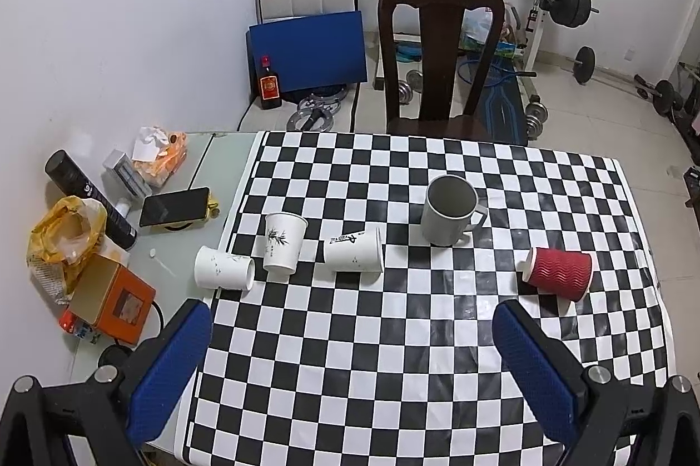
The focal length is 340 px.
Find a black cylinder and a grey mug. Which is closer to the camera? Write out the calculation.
Black cylinder: at (61, 167), depth ≈ 41.2 cm
Grey mug: at (451, 199), depth ≈ 56.9 cm
Compare the depths: 41.2 < 56.9
Closer to the camera: black cylinder
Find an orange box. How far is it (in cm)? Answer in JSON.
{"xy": [111, 297], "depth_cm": 43.3}
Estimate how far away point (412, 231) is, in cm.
60.7
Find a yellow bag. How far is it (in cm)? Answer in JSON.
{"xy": [68, 235], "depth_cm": 41.9}
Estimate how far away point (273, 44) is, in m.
1.21
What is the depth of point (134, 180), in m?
0.62
